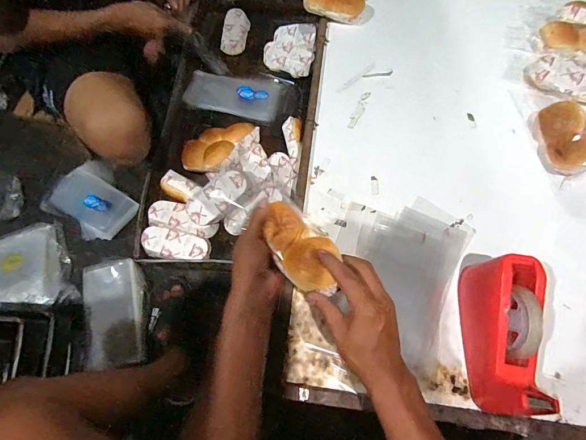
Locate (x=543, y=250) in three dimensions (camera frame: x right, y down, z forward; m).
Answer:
(0.422, 0.052, 0.578)

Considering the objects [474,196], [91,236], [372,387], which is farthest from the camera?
[91,236]

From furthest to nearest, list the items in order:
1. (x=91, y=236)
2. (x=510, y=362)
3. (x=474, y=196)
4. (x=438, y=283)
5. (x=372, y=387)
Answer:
(x=91, y=236) > (x=474, y=196) > (x=438, y=283) > (x=510, y=362) > (x=372, y=387)

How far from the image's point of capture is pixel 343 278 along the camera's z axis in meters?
0.38

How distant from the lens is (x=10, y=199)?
91.4 centimetres

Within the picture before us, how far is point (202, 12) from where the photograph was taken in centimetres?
103.3

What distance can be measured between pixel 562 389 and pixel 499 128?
0.47 metres

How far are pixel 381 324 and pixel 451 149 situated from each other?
451mm

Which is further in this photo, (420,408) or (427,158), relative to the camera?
(427,158)

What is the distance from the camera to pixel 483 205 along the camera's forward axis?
0.61 m

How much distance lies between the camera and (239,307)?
391 millimetres

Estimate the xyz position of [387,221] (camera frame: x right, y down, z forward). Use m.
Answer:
(0.165, 0.003, 0.593)

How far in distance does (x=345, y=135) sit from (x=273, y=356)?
425 millimetres

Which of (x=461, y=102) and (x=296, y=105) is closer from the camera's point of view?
(x=461, y=102)

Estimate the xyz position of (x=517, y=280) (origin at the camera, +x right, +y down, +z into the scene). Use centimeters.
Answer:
(29.9, 8.1, 45.7)

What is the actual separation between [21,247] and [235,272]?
77.8 cm

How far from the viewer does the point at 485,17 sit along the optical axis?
2.621ft

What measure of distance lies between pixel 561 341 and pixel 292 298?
41.9 cm

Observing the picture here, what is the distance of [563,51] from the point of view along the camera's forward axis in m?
0.74

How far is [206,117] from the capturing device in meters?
0.89

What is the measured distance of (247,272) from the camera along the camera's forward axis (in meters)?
0.40

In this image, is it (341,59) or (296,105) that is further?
(296,105)

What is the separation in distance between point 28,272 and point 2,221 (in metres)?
0.20
